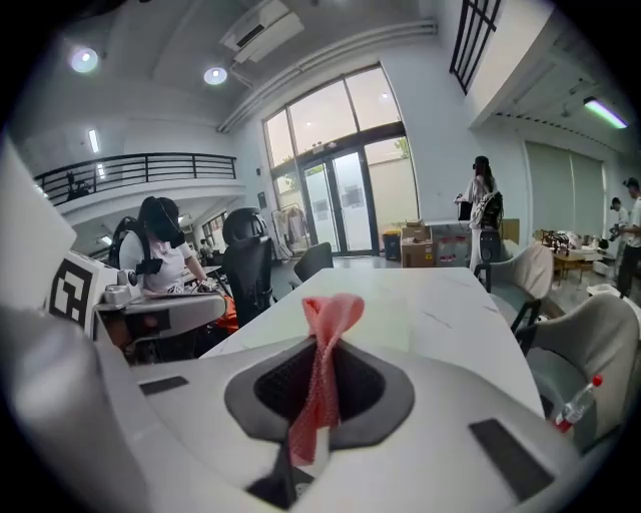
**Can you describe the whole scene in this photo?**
A wide-angle view shows a bright, white-walled room with a tall window and glass doors, a balcony with a black railing, and several chairs around a white table. In the foreground, a gripper has a piece of pinkish-red material at its tip. A few people are around the room, including one seated on the left and others standing on the right.

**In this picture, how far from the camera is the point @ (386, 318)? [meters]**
about 0.37 m

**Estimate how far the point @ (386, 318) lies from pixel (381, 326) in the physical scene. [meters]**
about 0.03 m

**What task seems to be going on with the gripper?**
Picking up or handling a pink cloth.

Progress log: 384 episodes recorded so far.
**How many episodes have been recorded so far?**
So far, 384 episodes have been recorded.

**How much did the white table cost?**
Can't tell from the photo.

